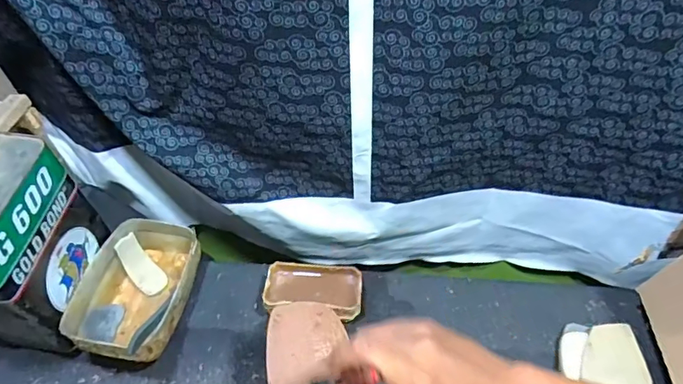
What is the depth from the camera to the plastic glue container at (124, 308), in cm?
63.7
